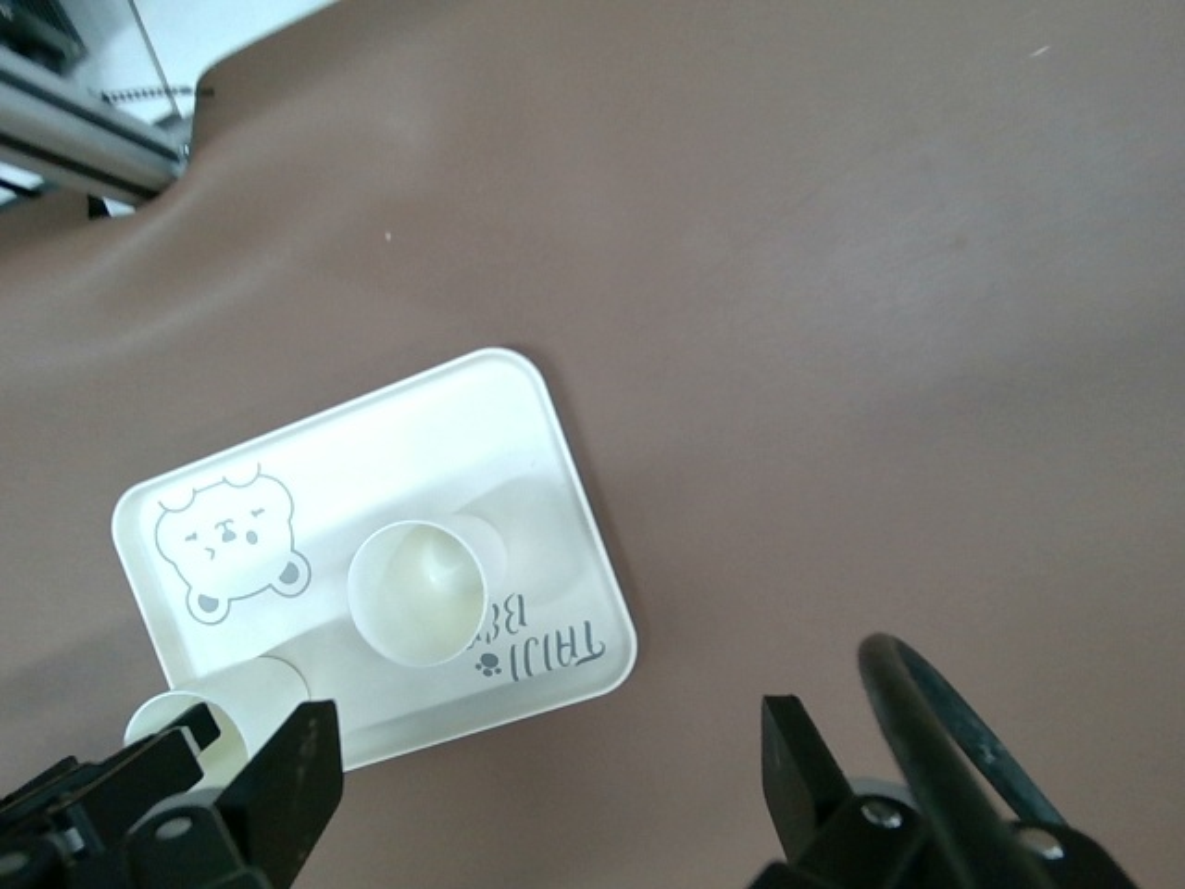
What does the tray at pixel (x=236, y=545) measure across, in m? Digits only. 0.223
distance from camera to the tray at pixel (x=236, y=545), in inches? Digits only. 18.5
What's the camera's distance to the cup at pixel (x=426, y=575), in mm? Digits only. 453
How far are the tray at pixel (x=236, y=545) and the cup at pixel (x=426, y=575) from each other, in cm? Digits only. 13.2
